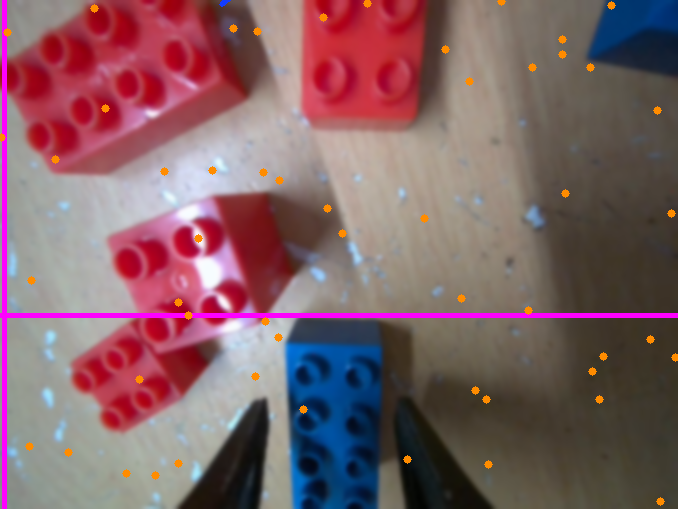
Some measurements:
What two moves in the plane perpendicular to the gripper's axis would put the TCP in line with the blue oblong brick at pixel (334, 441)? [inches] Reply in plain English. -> For the TCP to aim directly at the blue oblong brick at pixel (334, 441), the required in-plane correction is 0.1 in to the right and 0.3 in down.
